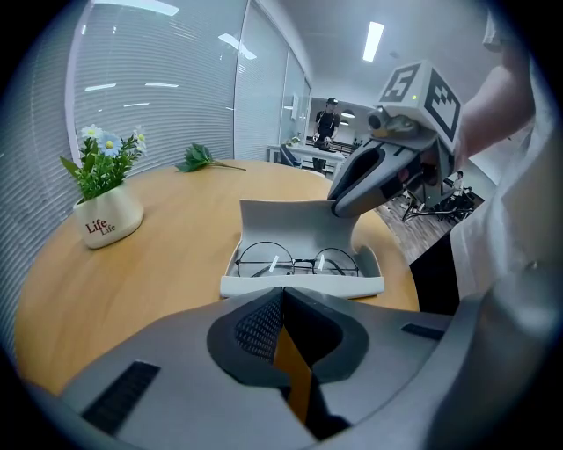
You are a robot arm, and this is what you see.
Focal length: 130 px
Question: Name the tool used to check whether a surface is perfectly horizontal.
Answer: A spirit level

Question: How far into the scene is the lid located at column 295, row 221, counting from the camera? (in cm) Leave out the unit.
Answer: 16.8

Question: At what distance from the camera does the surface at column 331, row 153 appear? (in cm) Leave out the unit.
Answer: 166.5

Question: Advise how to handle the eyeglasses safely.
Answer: Hold by the frame, not the lenses

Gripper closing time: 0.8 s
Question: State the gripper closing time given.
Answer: The gripper closing time is 0.8 s.

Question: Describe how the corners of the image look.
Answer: Dark, from vignetting

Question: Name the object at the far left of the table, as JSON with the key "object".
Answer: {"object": "potted plant with flowers"}

